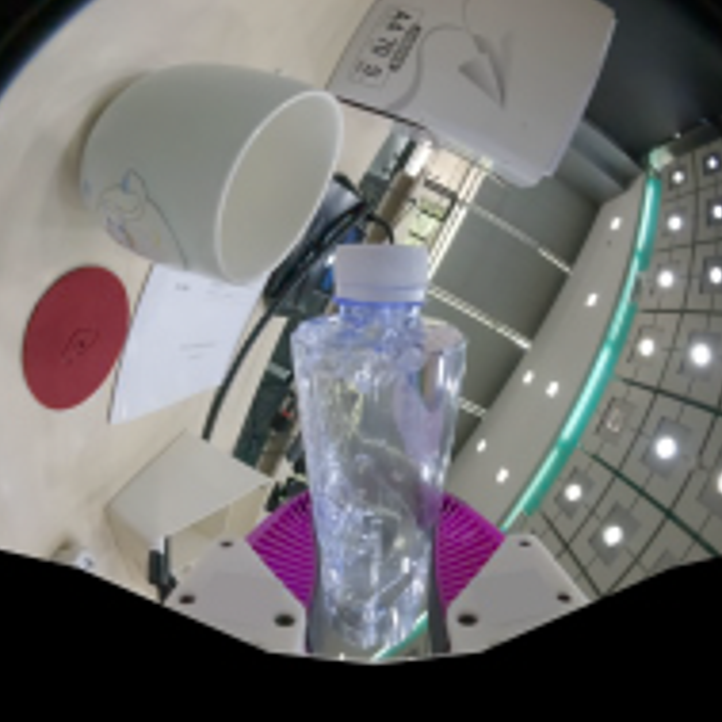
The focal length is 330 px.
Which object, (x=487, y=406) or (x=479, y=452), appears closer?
(x=479, y=452)

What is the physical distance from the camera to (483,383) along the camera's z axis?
5128 mm

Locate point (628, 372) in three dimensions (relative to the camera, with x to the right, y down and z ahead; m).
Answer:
(2.474, 0.107, 2.350)

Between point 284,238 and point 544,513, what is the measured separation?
3.454 meters

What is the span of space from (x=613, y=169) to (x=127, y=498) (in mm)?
5487

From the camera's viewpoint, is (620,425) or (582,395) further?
(582,395)

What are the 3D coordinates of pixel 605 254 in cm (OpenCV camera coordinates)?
(330.9, -147.0, 345.3)

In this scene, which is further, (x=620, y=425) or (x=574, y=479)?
(x=574, y=479)

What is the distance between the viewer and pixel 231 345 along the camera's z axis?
1.261ft

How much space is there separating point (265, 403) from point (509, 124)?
1806 mm

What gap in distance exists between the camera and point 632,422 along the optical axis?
204.2cm

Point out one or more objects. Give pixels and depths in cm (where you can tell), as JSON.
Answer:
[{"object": "clear plastic water bottle", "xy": [380, 433]}, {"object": "white cup", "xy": [215, 173], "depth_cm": 7.5}]

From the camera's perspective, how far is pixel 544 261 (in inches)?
176.52

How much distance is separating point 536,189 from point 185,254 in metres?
5.613

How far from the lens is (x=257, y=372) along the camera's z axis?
1.811ft

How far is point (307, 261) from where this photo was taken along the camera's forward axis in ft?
1.404

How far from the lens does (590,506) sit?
2.081 m

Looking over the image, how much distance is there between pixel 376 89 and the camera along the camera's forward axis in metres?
0.229
